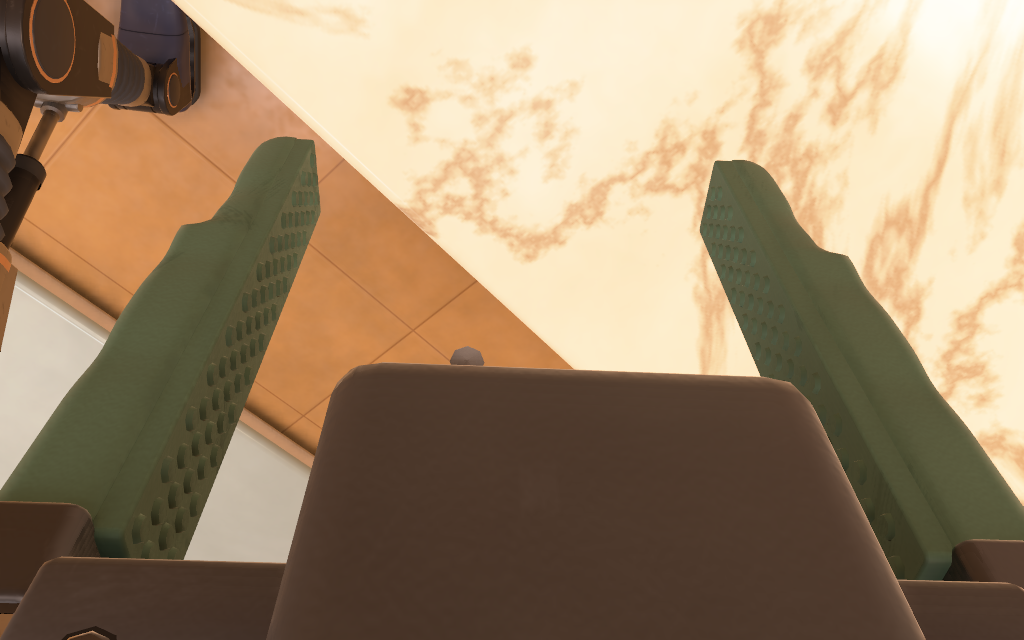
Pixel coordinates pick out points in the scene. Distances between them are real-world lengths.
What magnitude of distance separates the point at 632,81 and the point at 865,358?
0.24 meters

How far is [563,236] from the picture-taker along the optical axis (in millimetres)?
366

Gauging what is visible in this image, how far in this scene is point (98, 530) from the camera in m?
0.08

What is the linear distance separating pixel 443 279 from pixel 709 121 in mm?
1124

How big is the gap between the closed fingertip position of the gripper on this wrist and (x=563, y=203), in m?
0.19

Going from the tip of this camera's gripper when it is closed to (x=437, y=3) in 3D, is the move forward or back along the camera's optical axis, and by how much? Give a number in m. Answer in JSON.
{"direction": "forward", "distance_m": 0.140}

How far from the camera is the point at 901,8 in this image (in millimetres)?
309

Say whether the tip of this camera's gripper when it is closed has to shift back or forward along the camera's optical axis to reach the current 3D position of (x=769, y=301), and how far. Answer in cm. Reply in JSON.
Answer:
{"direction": "back", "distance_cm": 3.8}

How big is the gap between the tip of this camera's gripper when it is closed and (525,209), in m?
0.19

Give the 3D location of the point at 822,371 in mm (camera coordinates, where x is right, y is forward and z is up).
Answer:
(42, 108, -7)

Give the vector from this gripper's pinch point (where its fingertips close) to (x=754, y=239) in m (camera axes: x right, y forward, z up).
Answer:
(0.041, -0.029, -0.014)

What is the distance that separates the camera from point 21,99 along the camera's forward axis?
0.77 meters

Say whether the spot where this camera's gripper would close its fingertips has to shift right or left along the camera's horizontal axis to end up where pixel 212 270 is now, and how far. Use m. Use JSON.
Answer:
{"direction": "left", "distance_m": 0.044}

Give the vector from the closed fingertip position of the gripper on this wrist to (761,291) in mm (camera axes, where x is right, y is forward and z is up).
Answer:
(41, -35, -23)

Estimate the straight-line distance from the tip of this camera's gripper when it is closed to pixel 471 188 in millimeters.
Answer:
188

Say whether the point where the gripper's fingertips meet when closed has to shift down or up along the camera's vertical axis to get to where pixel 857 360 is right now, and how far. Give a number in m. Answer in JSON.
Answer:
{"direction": "down", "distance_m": 0.034}

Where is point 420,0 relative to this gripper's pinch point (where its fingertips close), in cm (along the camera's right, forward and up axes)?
(-3.6, 13.9, 9.5)

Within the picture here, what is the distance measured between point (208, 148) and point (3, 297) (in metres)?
0.63

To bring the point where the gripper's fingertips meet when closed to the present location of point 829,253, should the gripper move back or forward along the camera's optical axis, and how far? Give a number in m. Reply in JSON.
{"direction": "back", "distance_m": 0.035}

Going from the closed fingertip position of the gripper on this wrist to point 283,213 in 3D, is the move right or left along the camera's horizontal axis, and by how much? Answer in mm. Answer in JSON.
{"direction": "left", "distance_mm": 40}
